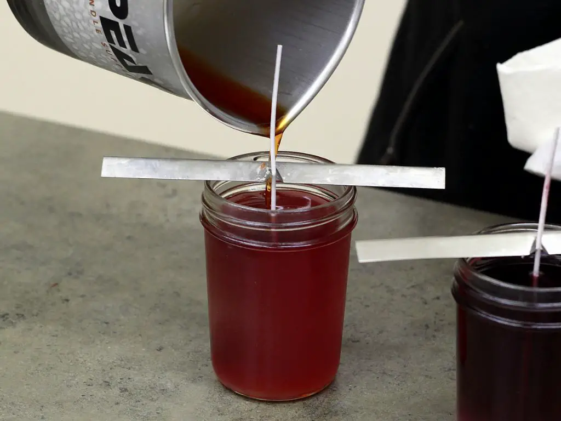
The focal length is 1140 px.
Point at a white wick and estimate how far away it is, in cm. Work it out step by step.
Location: (274, 129)
Opposite edges: (272, 209), (278, 45)
Span in the image = √((278 − 272)² + (209 − 45)²) = 164 px
True span ≈ 7.3 cm
Distance from the camera = focal length × true span / span in the image = 1140 × 7.3 / 164 = 50.7 cm
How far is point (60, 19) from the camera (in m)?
0.532
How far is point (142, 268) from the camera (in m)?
0.641
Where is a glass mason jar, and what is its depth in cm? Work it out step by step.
Location: (276, 283)
Opposite edges: (274, 399), (279, 153)
Span in the image = √((279 − 274)² + (399 − 153)²) = 246 px
True span ≈ 11.0 cm
Distance from the camera = focal length × true span / span in the image = 1140 × 11.0 / 246 = 51.0 cm
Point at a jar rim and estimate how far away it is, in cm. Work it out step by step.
Location: (281, 211)
Opposite edges: (205, 186), (354, 186)
Span in the image = 354 − 205 = 149 px
True span ≈ 6.7 cm
Distance from the camera = focal length × true span / span in the image = 1140 × 6.7 / 149 = 51.3 cm
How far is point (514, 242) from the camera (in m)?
0.466
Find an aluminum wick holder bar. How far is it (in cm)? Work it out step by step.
Location: (264, 171)
Opposite edges: (101, 166), (444, 177)
Span in the image = √((444 − 101)² + (177 − 166)²) = 343 px
True span ≈ 15.2 cm
Distance from the camera = focal length × true span / span in the image = 1140 × 15.2 / 343 = 50.5 cm
